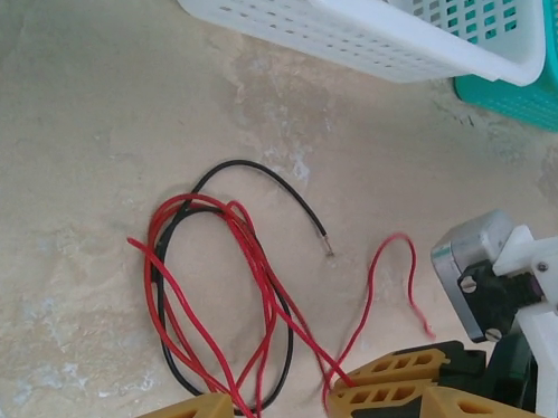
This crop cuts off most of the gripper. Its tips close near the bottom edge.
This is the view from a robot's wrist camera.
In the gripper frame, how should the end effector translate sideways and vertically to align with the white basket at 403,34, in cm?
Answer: 3.9 cm right and 7.4 cm up
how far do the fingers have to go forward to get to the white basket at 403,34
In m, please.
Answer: 0.172 m
